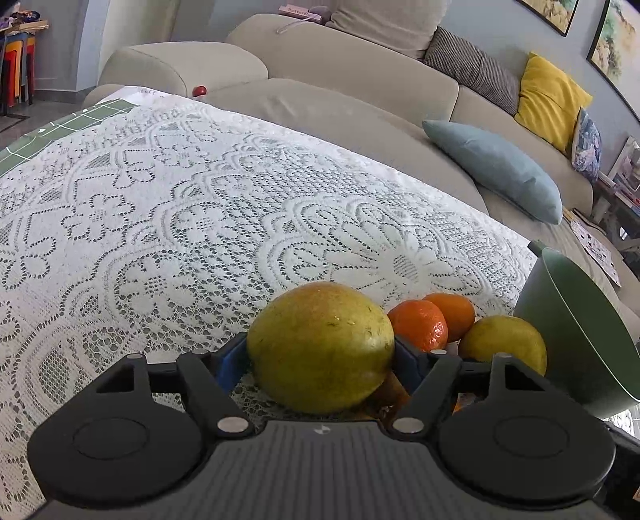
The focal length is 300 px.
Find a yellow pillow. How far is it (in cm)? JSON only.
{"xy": [550, 100], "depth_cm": 90.9}
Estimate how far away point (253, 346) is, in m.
0.119
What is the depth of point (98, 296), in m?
0.146
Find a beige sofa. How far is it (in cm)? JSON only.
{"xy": [340, 69], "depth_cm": 97.8}
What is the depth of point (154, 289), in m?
0.167
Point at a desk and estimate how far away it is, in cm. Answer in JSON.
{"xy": [160, 225], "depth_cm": 20.9}
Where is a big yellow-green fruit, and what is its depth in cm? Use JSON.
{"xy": [320, 346], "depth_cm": 10.9}
